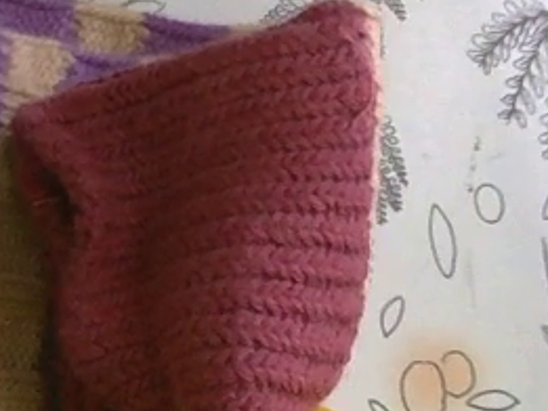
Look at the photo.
The range from the camera to the spot at pixel (192, 13) is five inches.
In this image, the depth of the maroon cuff at (215, 214) is roughly three inches.
The camera sees the spot at pixel (494, 61) at a depth of six inches.
